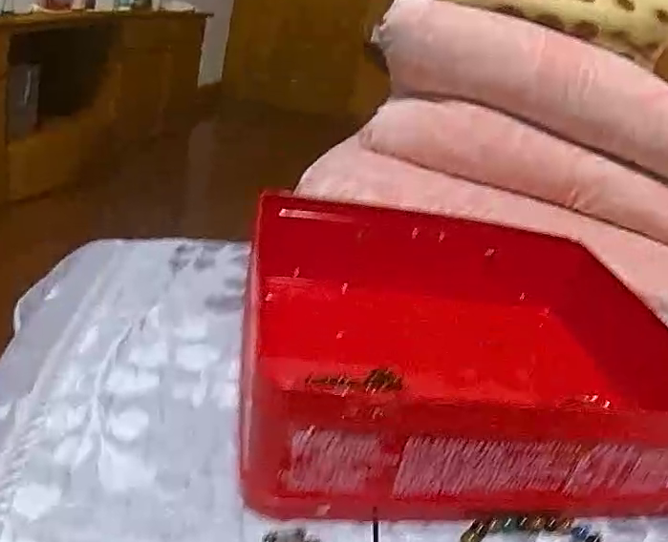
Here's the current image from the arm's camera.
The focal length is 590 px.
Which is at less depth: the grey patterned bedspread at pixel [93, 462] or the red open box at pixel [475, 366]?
the grey patterned bedspread
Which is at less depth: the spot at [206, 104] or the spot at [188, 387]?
the spot at [188, 387]
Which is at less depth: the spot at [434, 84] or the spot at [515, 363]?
the spot at [515, 363]
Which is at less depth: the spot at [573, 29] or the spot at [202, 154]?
the spot at [573, 29]
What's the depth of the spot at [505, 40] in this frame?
roughly 92.3 cm
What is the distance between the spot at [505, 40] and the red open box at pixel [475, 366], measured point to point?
roughly 75.0 cm
